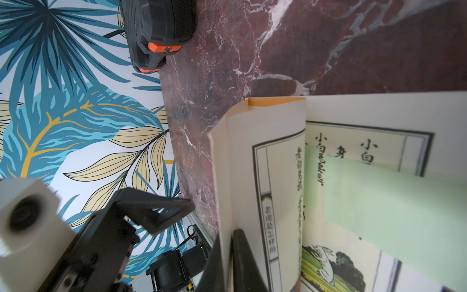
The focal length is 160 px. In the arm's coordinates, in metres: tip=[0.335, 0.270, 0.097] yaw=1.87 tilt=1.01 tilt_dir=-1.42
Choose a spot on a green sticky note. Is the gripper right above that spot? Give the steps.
Green sticky note: pixel (392, 214)
Spot straight below the gripper: (254, 223)
Error right in the picture ≈ 0.047 m
Error up in the picture ≈ 0.014 m
Picture right, in the arm's axes = (cos(yaw), sin(yaw)) = (cos(1.87), sin(1.87)) = (-0.295, 0.956)
Picture up, in the arm's axes = (-sin(yaw), cos(yaw)) = (-0.956, -0.295)
Move = error right × picture right + error up × picture up = 0.047 × (-0.295, 0.956) + 0.014 × (-0.956, -0.295) = (-0.027, 0.041) m
Goal = tip + move = (0.335, 0.270) + (-0.027, 0.041) = (0.308, 0.311) m
Distance to move = √((-0.027)² + 0.041²) = 0.049 m
Lined up (within 0.02 m)? 0.049 ≥ 0.02, so no
